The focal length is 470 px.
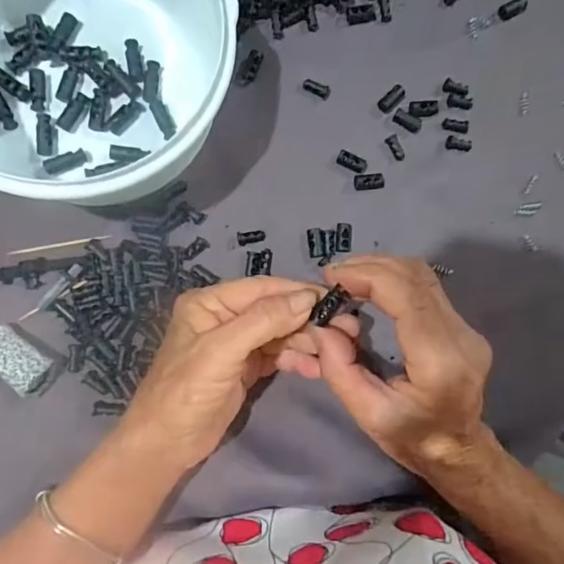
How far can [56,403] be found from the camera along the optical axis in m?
0.28

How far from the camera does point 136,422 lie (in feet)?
0.74

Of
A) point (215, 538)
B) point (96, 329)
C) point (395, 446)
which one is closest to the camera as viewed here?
point (395, 446)

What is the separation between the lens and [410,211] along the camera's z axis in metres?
0.32

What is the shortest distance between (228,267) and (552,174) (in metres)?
0.23

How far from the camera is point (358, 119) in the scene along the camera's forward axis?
0.32 meters

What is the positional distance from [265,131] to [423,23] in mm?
132

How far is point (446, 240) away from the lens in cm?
32.4

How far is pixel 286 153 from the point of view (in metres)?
0.31

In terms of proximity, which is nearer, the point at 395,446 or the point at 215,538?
the point at 395,446

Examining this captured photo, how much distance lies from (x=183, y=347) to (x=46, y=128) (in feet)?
0.55

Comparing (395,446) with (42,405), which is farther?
(42,405)

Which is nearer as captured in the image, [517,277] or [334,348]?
[334,348]

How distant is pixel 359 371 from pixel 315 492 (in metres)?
0.09

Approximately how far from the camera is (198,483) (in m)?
0.28

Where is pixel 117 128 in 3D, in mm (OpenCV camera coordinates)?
(-103, -96, 296)

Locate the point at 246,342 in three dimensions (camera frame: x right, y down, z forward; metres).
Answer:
(-0.017, 0.028, 0.222)

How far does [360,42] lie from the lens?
0.32 metres

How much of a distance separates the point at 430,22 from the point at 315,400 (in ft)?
0.87

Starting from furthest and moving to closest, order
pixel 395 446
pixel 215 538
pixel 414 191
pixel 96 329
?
pixel 414 191, pixel 96 329, pixel 215 538, pixel 395 446

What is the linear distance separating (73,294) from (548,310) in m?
0.32

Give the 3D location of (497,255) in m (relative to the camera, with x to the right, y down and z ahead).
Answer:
(0.148, -0.018, 0.326)

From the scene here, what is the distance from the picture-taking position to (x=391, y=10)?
320 mm
